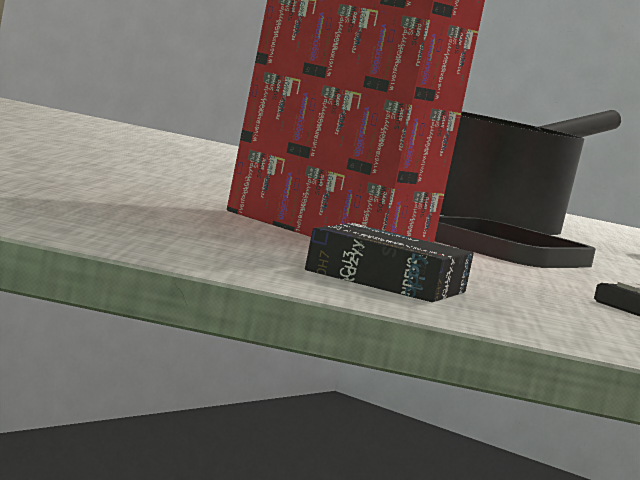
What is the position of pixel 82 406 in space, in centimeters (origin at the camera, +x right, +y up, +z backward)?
(-60.9, -42.7, -415.0)

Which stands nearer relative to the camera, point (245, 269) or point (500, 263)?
point (245, 269)

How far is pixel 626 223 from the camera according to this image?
4598mm

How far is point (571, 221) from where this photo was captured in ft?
5.73

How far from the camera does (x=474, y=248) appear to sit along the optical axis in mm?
1271

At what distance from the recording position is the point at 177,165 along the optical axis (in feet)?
4.88

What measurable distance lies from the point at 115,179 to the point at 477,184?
386mm

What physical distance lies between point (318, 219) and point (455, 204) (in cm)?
38.3

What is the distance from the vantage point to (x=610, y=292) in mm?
1110

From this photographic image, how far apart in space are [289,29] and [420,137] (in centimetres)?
13.7

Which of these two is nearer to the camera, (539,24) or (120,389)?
(120,389)

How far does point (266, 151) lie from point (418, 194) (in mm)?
127

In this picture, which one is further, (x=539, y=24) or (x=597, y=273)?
(x=539, y=24)

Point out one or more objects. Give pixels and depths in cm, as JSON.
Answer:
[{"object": "box", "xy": [389, 261], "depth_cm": 97.4}, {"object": "pot", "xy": [518, 169], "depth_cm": 150.6}]

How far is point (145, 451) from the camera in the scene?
401.7cm

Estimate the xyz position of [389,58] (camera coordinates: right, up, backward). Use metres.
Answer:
(0.048, 0.126, -1.119)

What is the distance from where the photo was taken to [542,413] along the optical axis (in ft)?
15.55

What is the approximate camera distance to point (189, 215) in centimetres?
114.5
